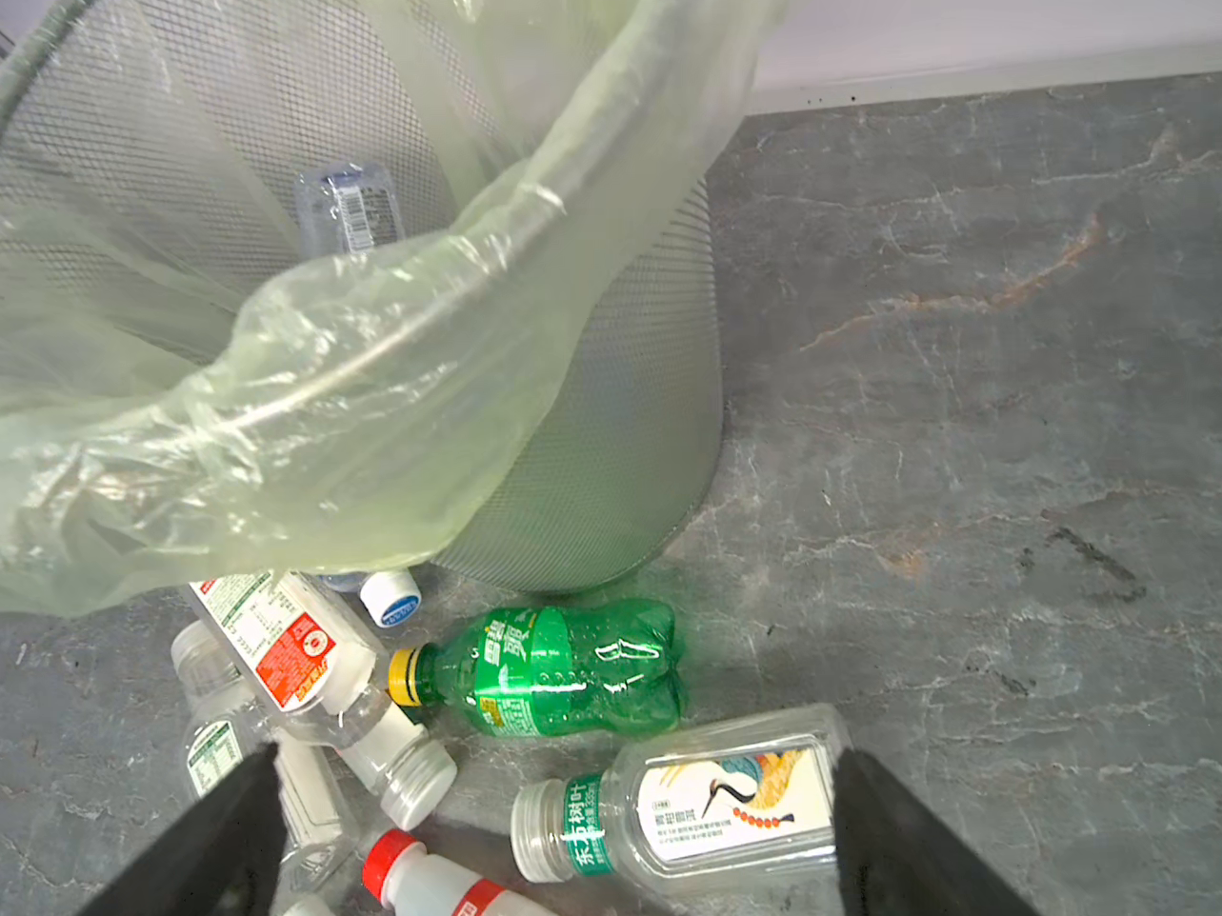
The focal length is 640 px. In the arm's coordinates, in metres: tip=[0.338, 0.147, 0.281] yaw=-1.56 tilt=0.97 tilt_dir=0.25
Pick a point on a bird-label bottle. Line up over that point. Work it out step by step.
Bird-label bottle: pixel (707, 811)
Where the gripper would land: (721, 787)
Offset right in the picture ≈ -0.007 m
Offset up in the picture ≈ -0.009 m
Picture right, in the arm's axes = (cos(yaw), sin(yaw)) = (cos(-1.56), sin(-1.56)) = (0.011, -1.000)
Picture up, in the arm's axes = (-sin(yaw), cos(yaw)) = (1.000, 0.011)
Move = offset right × picture right + offset up × picture up = -0.007 × (0.011, -1.000) + (-0.009) × (1.000, 0.011) = (-0.009, 0.007) m
New position = tip + move = (0.338, 0.147) + (-0.009, 0.007) = (0.329, 0.154) m
Length of the move = √((-0.009)² + 0.007²) = 0.011 m
Lined up already (within 0.02 m)? 0.011 < 0.02, so yes
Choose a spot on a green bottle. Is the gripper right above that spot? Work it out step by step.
Green bottle: pixel (548, 672)
Where the gripper would land: (721, 787)
Offset right in the picture ≈ -0.080 m
Offset up in the picture ≈ 0.046 m
Picture right, in the arm's axes = (cos(yaw), sin(yaw)) = (cos(-1.56), sin(-1.56)) = (0.011, -1.000)
Picture up, in the arm's axes = (-sin(yaw), cos(yaw)) = (1.000, 0.011)
Move = offset right × picture right + offset up × picture up = -0.080 × (0.011, -1.000) + 0.046 × (1.000, 0.011) = (0.045, 0.081) m
New position = tip + move = (0.338, 0.147) + (0.045, 0.081) = (0.383, 0.228) m
Length of the move = √(0.045² + 0.081²) = 0.093 m
Lined up (within 0.02 m)? 0.093 ≥ 0.02, so no
